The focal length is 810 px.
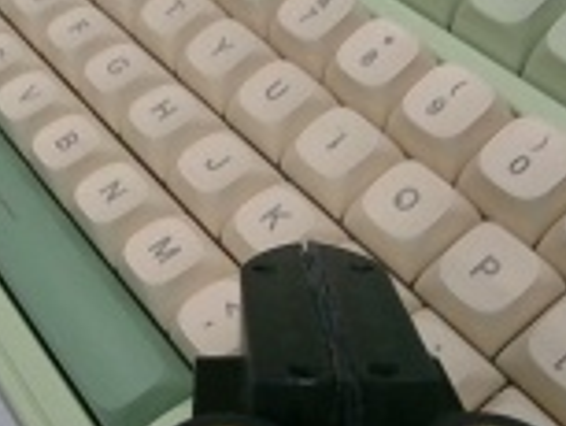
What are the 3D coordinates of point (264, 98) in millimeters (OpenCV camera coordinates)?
(-4, -23, 163)

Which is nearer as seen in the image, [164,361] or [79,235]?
[164,361]

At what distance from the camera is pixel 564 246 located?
0.433 feet

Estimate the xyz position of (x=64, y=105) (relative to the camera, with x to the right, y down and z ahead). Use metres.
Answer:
(-0.048, -0.024, 0.176)

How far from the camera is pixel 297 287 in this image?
0.095 m

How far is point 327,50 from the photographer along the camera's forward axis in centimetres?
16.7

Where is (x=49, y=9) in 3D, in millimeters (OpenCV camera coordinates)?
(-57, -49, 194)

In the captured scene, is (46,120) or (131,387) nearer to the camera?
(131,387)

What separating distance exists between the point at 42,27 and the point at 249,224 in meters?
0.082

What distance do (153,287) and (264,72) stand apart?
0.052 m

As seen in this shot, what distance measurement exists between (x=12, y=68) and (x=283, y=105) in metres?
0.068

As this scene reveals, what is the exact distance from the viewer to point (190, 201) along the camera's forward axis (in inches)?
6.13

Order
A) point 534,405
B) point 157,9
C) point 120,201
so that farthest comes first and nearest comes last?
1. point 157,9
2. point 120,201
3. point 534,405

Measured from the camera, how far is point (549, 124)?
14.2 cm

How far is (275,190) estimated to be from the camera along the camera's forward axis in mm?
150

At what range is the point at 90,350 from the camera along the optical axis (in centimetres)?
14.0

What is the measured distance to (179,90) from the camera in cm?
17.0

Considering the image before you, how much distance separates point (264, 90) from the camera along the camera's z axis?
0.164m

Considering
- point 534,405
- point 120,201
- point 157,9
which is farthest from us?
point 157,9

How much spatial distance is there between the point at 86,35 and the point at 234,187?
6.1cm

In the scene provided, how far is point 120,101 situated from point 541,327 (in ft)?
0.321

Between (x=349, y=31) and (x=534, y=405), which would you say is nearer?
(x=534, y=405)
